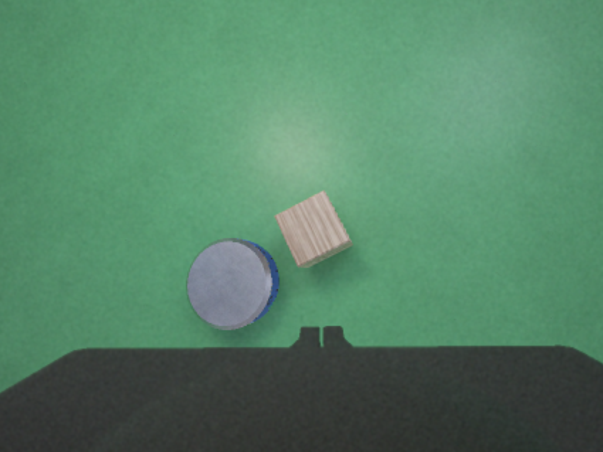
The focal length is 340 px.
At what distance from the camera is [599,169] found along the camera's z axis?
0.965 ft

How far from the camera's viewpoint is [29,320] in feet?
1.303

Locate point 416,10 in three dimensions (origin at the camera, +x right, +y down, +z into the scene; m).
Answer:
(0.127, -0.237, 0.351)

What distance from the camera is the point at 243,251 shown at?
318mm

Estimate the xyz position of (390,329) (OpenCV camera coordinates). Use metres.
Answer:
(0.085, 0.097, 0.315)

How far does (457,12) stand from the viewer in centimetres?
34.1

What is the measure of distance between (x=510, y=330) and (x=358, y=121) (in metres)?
0.246

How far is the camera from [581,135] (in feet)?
0.987

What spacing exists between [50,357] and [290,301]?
27.3cm

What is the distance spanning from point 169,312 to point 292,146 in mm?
218

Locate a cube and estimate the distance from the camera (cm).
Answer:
(312, 230), 29.1 cm

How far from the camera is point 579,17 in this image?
1.031 feet

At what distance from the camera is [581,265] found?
288mm

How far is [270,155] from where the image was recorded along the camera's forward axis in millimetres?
364

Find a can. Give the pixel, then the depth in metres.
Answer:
[231,284], 0.317 metres

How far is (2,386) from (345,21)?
0.554 meters
